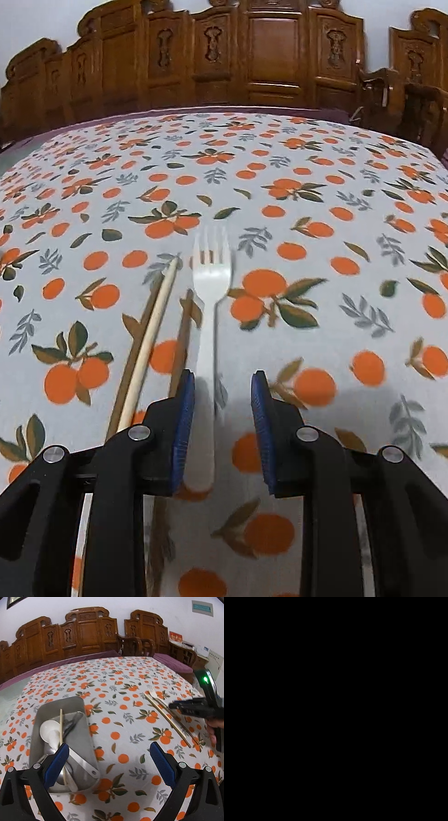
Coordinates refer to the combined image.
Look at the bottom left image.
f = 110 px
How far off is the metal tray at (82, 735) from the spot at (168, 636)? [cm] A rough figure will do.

around 177 cm

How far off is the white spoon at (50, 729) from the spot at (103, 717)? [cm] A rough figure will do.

around 14 cm

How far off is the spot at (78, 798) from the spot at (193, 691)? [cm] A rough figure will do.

around 57 cm

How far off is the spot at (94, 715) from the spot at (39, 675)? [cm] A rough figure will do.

around 50 cm

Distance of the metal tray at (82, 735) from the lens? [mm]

around 231 mm

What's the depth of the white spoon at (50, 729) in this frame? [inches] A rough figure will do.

around 8 in

